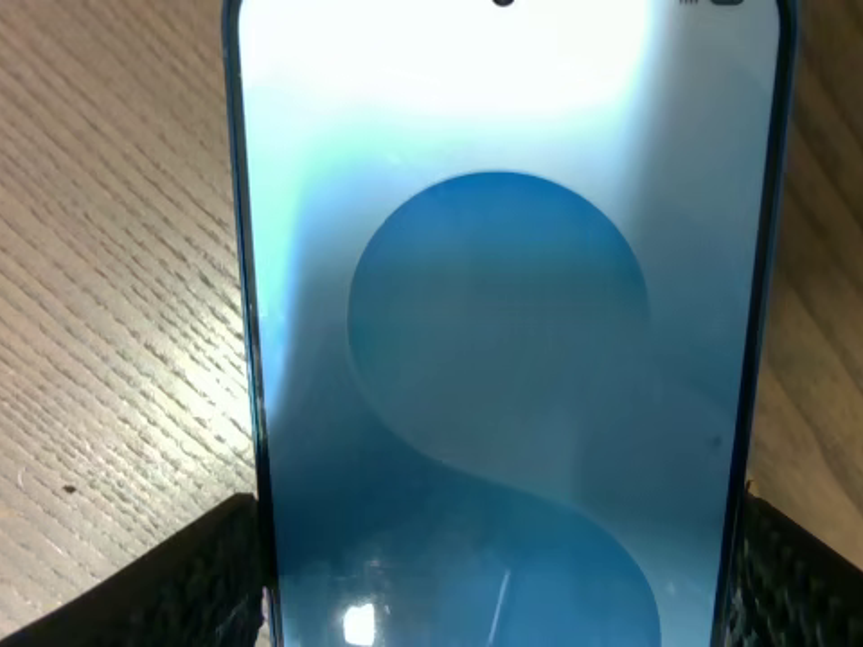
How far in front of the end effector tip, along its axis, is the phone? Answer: 1.5 centimetres
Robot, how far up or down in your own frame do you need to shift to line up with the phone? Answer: up: 5.7 centimetres
